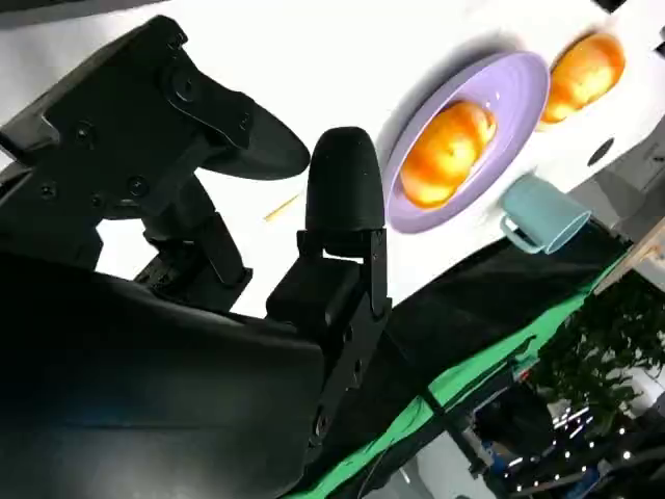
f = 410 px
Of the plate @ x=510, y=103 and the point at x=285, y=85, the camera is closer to the point at x=285, y=85.
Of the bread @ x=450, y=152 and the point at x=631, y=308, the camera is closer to the bread @ x=450, y=152.
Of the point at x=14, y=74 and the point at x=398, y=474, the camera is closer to the point at x=14, y=74.
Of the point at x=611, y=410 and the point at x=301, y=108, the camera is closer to the point at x=301, y=108.
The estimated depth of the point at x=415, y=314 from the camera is 102.1 cm.
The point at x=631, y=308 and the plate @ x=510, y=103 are 402.2 cm apart.
